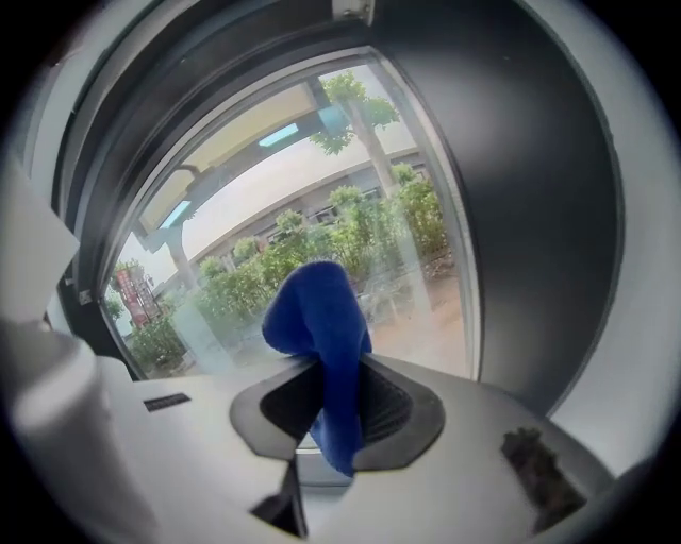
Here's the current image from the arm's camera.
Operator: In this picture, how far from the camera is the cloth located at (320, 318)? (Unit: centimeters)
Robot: Somewhere near 9.4 centimeters.
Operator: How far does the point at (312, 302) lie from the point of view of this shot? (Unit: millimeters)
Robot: It's roughly 97 millimeters from the lens.
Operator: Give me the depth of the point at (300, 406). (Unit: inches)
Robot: 2.8 inches.
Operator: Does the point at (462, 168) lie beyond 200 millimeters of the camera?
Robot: no
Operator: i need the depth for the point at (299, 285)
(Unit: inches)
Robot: It's roughly 4.0 inches from the lens.
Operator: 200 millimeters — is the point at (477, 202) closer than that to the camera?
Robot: yes
